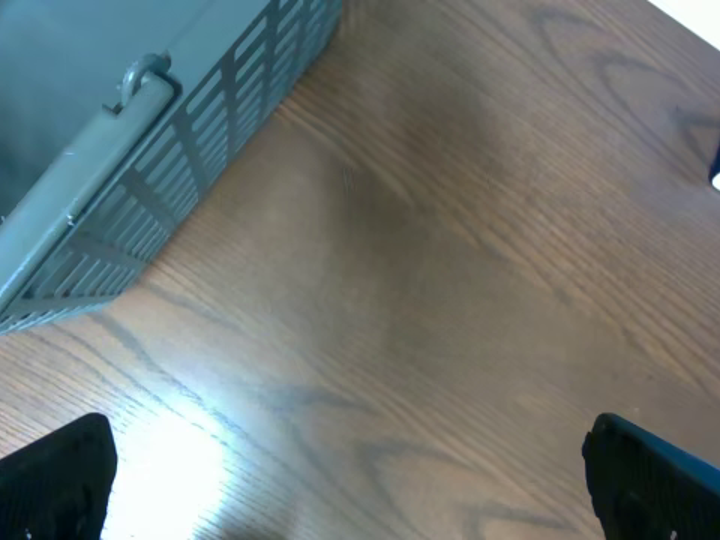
depth of the point at [254, 225]
Round it. Spell it out.
forty-four centimetres
Judging from the image, how far is the point at [38, 44] from the point at [254, 225]? Round it. Spell it out.
twenty-five centimetres
Depth reading at the point at [38, 44]? Round it. Spell it out.
forty-two centimetres
Which is nearer to us in this shot, the point at [662, 125] or the point at [494, 480]?
the point at [494, 480]
How far away does the point at [138, 389] sit from the point where this was shot? Round it. Spell it out.
forty-one centimetres
Say which is nearer to the lens: the point at [251, 75] or the point at [405, 218].
the point at [251, 75]
